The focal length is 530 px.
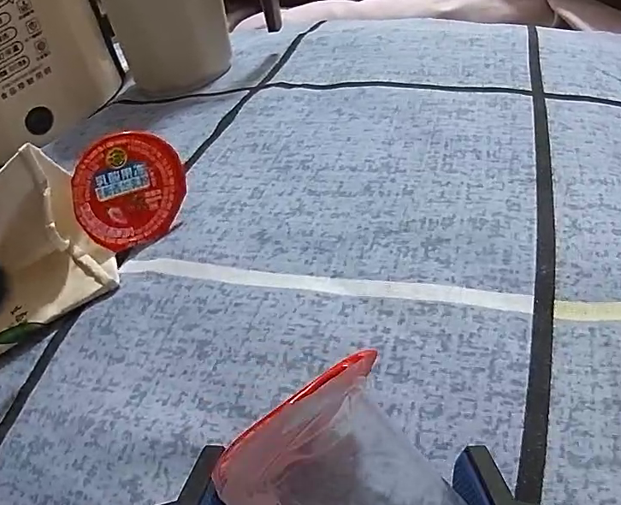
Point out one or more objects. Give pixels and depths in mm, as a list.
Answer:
- red foil lid (292, 430): 91 mm

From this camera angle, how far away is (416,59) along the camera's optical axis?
0.304 meters

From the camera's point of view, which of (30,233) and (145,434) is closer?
(145,434)

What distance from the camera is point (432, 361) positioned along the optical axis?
142 mm

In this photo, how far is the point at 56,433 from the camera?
14.6cm

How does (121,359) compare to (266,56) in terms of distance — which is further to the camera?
(266,56)

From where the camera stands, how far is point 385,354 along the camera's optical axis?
0.147 meters

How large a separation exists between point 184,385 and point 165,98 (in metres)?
0.239

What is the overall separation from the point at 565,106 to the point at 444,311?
0.155 metres

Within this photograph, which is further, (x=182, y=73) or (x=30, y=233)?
(x=182, y=73)

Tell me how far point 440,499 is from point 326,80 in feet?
0.838

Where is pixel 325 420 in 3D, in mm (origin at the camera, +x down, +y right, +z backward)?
(31, 3, -94)

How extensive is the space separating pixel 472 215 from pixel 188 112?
7.53 inches

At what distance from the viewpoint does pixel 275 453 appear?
9.0 cm

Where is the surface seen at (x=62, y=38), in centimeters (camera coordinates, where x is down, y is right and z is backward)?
(-15.2, -17.1, -31.5)

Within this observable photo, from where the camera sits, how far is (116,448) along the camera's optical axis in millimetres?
139

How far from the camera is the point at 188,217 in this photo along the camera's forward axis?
0.217m

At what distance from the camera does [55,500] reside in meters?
0.128
